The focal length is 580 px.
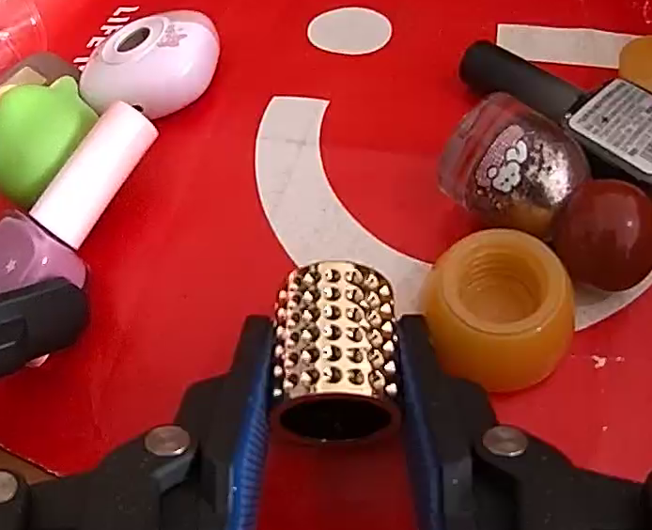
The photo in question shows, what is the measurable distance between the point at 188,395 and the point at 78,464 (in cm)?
5.4

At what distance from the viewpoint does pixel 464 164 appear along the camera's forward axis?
13.0cm

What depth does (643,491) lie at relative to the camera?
0.233ft

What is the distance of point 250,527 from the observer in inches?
3.16

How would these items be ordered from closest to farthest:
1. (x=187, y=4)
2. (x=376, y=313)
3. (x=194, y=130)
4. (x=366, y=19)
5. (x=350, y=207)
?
(x=376, y=313) → (x=350, y=207) → (x=194, y=130) → (x=366, y=19) → (x=187, y=4)

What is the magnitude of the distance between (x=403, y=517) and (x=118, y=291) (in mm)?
96

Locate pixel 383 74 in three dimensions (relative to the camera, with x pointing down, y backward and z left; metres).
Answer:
(-0.065, -0.189, -0.020)

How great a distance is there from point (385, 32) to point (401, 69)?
24 mm

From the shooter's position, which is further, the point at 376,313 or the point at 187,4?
the point at 187,4

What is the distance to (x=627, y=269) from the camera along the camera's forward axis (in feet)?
0.382

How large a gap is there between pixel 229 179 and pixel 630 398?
0.413ft

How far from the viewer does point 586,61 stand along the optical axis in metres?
0.179

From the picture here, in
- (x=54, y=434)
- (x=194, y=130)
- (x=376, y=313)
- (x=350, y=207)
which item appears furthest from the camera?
(x=194, y=130)

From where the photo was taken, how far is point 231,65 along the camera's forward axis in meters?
0.202

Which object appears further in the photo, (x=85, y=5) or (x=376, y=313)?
(x=85, y=5)

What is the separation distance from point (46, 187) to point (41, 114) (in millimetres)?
22

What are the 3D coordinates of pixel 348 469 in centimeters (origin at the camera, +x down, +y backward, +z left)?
(4.5, -12.0, -0.5)

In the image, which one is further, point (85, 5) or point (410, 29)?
point (85, 5)

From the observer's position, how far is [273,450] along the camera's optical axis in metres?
0.125

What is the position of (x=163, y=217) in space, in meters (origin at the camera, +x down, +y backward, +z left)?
(-0.013, -0.166, 0.048)

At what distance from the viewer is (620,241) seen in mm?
116

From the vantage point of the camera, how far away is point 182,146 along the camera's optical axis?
181 millimetres
